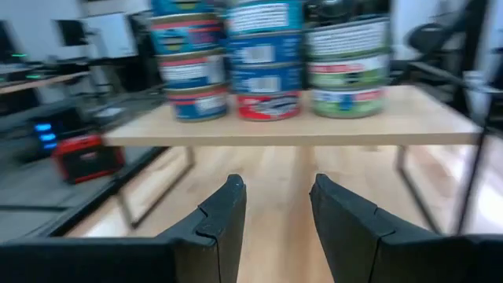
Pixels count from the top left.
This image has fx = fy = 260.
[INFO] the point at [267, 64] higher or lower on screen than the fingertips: higher
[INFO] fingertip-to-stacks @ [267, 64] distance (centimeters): 22.6
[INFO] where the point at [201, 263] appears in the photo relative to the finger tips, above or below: below
